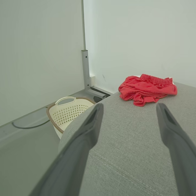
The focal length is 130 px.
pixel column 20, row 20 depth - 70 cm
the garment at pixel column 147, row 88 distance from viewpoint - 38 cm
pixel column 1, row 11 depth value - 64 cm
proximity winner pixel column 99, row 51 vs pixel column 150, row 120 - Pixel column 150, row 120
farther one between pixel column 0, row 32 and pixel column 107, row 51 - Pixel column 107, row 51
measured depth of pixel column 151, row 29 - 70 cm
Euclidean pixel column 151, row 29–the garment at pixel column 147, row 88 - 50 cm
